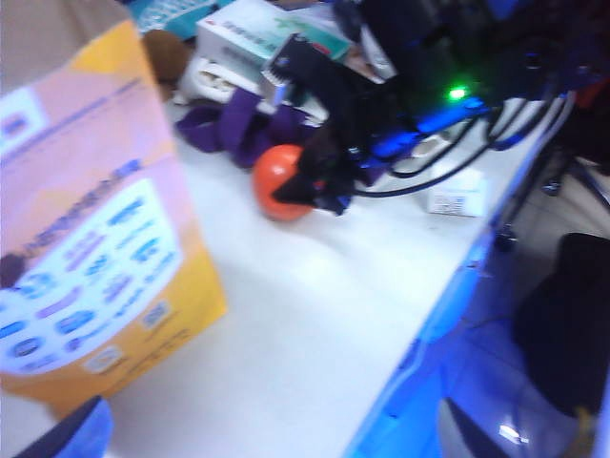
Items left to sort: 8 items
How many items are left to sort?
There are 8 items left to sort.
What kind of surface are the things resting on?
They are resting on a white tabletop.
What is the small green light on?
The green light is on the black robot arm.
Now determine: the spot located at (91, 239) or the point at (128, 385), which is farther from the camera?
point at (128, 385)
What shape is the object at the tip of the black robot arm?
Round, like a ball
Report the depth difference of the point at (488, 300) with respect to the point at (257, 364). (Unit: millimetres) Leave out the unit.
935
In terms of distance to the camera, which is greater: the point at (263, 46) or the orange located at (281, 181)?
point at (263, 46)
